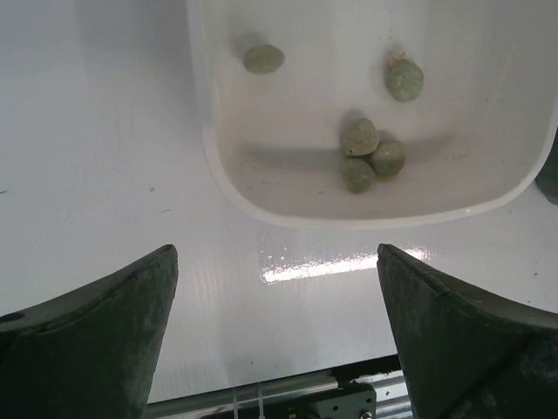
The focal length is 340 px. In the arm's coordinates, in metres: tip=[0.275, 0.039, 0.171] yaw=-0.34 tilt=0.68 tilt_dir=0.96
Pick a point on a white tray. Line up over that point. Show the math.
White tray: pixel (287, 218)
Spot straight below the gripper: (253, 211)
Offset right in the picture ≈ 0.023 m
Offset up in the picture ≈ -0.006 m
Picture right, in the arm's axes = (cos(yaw), sin(yaw)) = (cos(-0.34), sin(-0.34)) = (0.943, -0.333)
Picture up, in the arm's axes = (-sin(yaw), cos(yaw)) = (0.333, 0.943)
Move = offset right * picture right + offset up * picture up = 0.023 * (0.943, -0.333) + (-0.006) * (0.333, 0.943) = (0.020, -0.013) m
New position = tip + move = (0.275, 0.039) + (0.020, -0.013) = (0.295, 0.026) m
Distance to move = sqrt(0.020^2 + (-0.013)^2) = 0.024 m
Lined up to begin with (within 0.02 m)? 0.024 >= 0.02, so no
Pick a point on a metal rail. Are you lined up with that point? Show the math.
Metal rail: pixel (296, 385)
Spot straight below the gripper: (253, 211)
Offset right in the picture ≈ 0.052 m
Offset up in the picture ≈ -0.216 m
Picture right, in the arm's axes = (cos(yaw), sin(yaw)) = (cos(-0.34), sin(-0.34)) = (0.943, -0.333)
Picture up, in the arm's axes = (-sin(yaw), cos(yaw)) = (0.333, 0.943)
Move = offset right * picture right + offset up * picture up = 0.052 * (0.943, -0.333) + (-0.216) * (0.333, 0.943) = (-0.023, -0.221) m
New position = tip + move = (0.275, 0.039) + (-0.023, -0.221) = (0.252, -0.182) m
Distance to move = sqrt((-0.023)^2 + (-0.221)^2) = 0.222 m
Lined up (within 0.02 m)? 0.222 >= 0.02, so no
